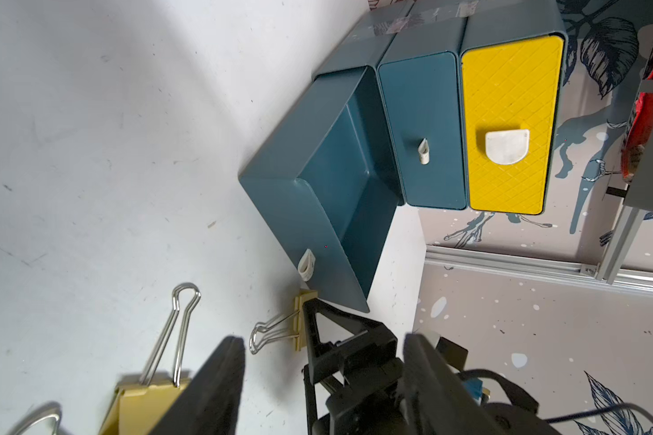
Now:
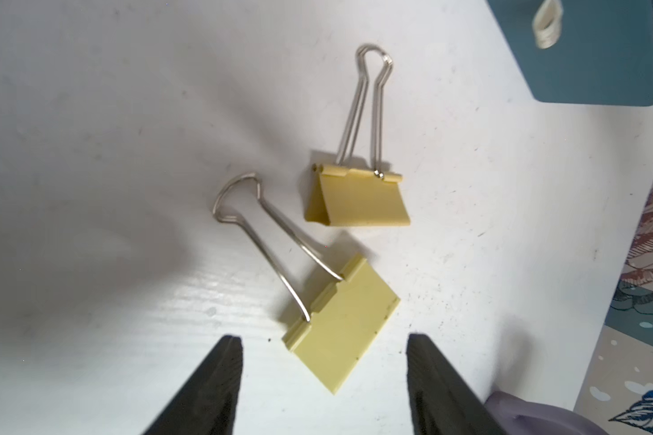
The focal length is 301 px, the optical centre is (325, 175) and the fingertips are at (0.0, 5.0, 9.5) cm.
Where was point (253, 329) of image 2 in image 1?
out of view
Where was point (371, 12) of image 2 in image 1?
[190, 261]
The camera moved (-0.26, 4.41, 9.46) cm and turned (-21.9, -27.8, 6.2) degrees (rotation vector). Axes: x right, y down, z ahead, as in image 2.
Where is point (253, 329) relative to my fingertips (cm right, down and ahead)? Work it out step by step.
In image 1: out of view, so can't triangulate
Depth ~ 13.4 cm
Right of the camera ~ -3.2 cm
Down from the camera ~ 6.4 cm
From the fingertips = (right, down, depth) - fingertips = (-3.2, 6.4, 13.4) - (0.0, 5.0, 9.5) = (-3.2, 1.4, 3.9) cm
Between the fingers? no
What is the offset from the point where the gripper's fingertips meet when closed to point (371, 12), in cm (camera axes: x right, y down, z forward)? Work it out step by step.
In image 1: (190, 261)
Lens distortion: small, but non-square pixels can throw off triangulation
Depth ~ 14.0 cm
Right of the camera ~ 2.2 cm
Down from the camera ~ -7.1 cm
From the fingertips = (right, down, depth) - fingertips = (2.2, -7.1, 14.0) - (0.0, 5.0, 9.5) = (2.2, -12.1, 4.5) cm
Between the fingers? no
